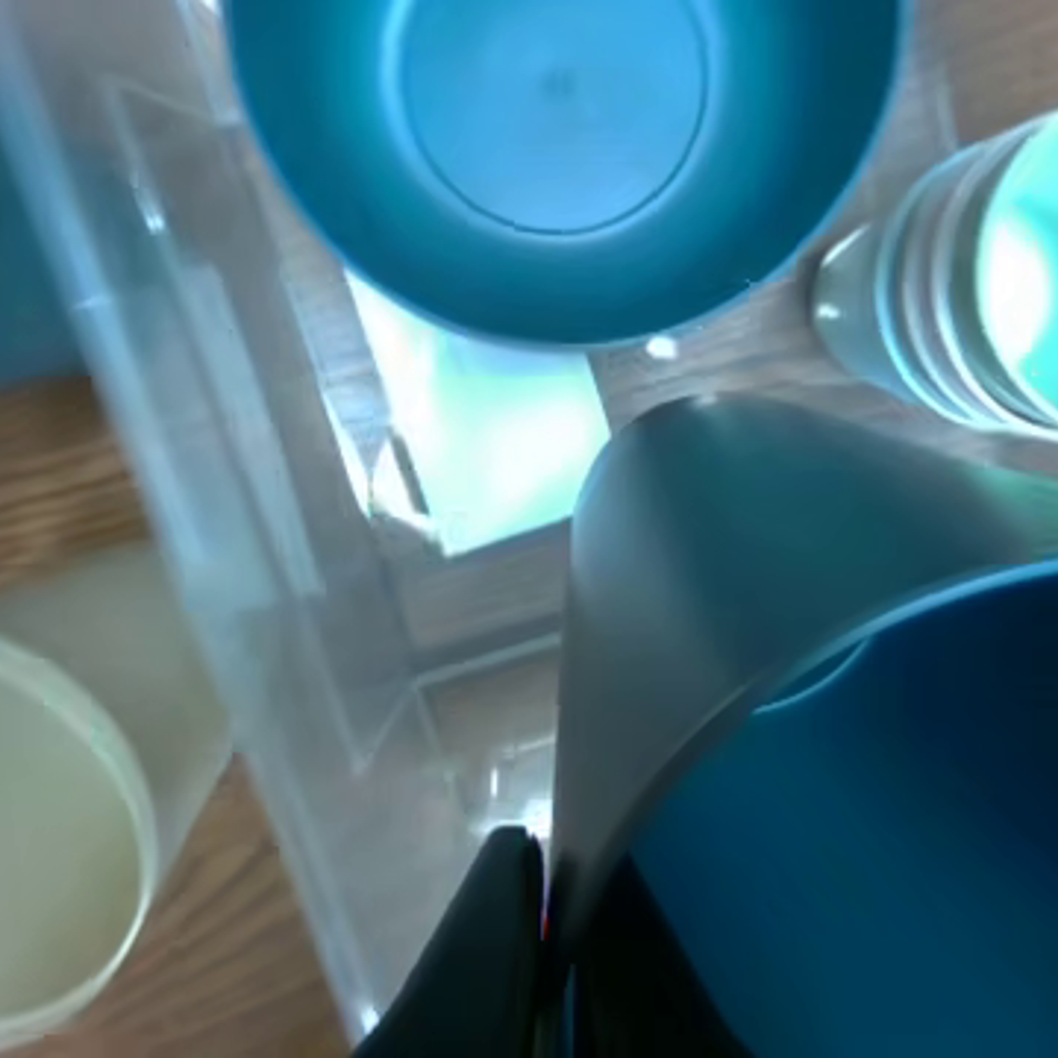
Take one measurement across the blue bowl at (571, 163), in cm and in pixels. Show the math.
Physical span ≈ 14.6 cm
Edges: (280, 173), (856, 173)
Span in pixels = 856 - 280 = 576 px
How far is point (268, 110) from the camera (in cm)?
23.8
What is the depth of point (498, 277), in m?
0.278
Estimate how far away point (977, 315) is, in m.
0.207
